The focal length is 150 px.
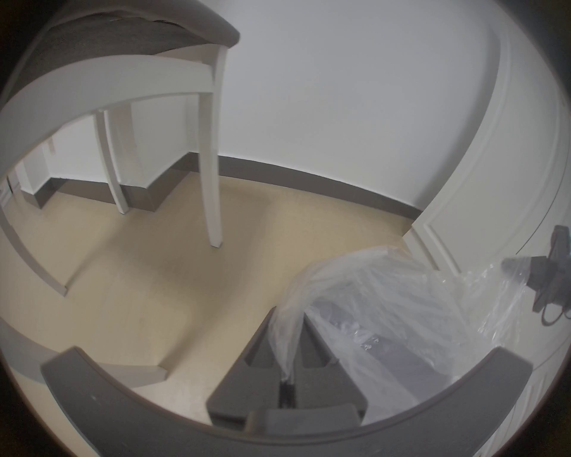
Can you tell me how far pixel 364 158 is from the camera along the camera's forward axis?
23.55 inches

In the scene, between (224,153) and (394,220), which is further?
(394,220)

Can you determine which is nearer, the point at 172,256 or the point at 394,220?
the point at 172,256

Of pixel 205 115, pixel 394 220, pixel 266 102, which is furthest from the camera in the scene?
pixel 394 220

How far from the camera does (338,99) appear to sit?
1.418 ft

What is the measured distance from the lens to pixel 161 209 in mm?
426

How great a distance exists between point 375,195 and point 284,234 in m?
0.576

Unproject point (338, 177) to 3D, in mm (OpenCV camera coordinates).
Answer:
(248, -239, 671)

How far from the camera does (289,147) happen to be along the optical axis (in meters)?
0.572

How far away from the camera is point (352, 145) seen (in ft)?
1.836

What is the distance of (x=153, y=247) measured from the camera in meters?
0.335

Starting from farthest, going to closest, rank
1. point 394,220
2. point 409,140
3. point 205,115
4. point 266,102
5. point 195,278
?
point 394,220, point 409,140, point 266,102, point 195,278, point 205,115

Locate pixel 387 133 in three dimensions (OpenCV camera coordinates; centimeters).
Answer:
(43.2, -40.3, 50.7)

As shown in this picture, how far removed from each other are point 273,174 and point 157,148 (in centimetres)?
45.1

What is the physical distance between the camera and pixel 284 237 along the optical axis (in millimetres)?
483

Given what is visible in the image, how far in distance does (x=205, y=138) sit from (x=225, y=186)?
16.14 inches

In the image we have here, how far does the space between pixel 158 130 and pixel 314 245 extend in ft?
2.010

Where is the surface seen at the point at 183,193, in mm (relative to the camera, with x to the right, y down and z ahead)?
(-381, -134, 505)

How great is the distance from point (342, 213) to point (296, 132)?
393 mm

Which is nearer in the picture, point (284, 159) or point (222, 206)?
point (222, 206)

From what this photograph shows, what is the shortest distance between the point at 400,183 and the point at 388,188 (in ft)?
0.252

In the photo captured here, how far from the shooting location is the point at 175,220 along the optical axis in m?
0.413

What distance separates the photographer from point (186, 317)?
0.845 ft
